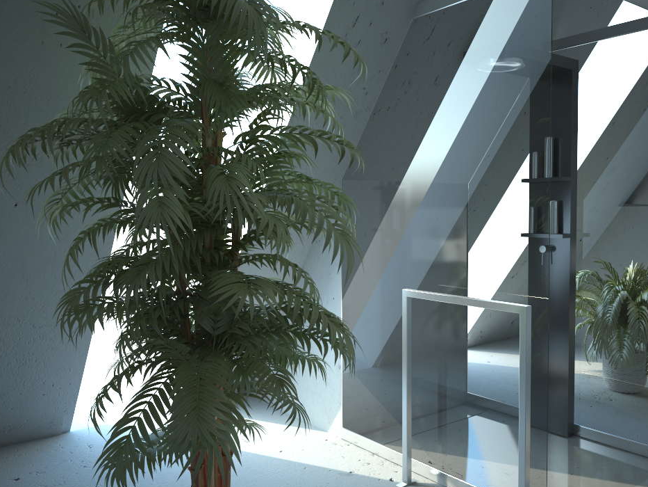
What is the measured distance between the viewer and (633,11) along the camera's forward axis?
402cm

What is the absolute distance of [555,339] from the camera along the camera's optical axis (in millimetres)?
3278

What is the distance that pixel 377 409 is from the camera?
3027 mm

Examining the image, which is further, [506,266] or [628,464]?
[628,464]

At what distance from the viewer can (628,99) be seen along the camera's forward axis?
2978 millimetres

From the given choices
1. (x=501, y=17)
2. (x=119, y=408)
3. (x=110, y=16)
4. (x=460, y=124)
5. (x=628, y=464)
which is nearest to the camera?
(x=110, y=16)

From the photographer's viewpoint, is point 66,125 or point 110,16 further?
point 110,16

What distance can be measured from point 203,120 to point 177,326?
608mm

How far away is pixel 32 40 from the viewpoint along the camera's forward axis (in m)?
2.03

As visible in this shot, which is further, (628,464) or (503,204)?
(628,464)

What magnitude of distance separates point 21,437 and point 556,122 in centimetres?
325

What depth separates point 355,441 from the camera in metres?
3.17

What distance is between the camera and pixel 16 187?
7.65ft

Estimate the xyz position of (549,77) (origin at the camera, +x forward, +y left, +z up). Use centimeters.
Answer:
(221, -81, 60)

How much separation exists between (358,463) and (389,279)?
89cm

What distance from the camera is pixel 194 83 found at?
1.74 meters

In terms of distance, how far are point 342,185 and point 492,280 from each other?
1042mm

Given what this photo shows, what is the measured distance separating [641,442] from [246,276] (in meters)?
2.37

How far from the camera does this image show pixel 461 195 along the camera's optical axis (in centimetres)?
255

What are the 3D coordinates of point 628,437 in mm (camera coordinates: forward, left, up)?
(3045, -1514, -966)

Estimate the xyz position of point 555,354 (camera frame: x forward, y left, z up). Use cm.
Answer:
(328, -124, -59)

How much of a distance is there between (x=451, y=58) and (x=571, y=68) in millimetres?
939

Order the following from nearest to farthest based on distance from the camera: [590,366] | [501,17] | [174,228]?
[174,228] → [501,17] → [590,366]
